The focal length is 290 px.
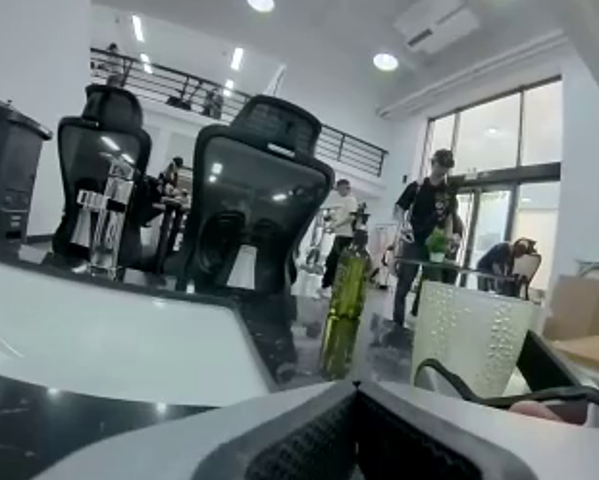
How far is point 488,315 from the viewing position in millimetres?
160

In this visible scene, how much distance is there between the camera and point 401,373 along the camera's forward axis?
0.309m

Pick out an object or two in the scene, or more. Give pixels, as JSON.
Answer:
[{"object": "cup", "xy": [472, 334]}]

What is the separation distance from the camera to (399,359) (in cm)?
35.5

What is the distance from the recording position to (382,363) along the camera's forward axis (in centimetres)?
33.4

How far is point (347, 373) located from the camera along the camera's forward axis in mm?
294
